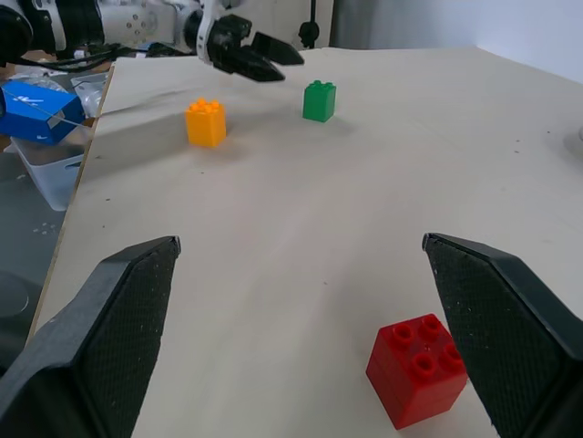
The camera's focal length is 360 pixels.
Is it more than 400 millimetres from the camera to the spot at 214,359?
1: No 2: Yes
1
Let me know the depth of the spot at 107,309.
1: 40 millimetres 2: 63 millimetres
2
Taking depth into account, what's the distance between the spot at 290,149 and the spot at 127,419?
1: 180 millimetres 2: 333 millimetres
2
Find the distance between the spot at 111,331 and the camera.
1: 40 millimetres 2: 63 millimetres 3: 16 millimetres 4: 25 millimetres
2
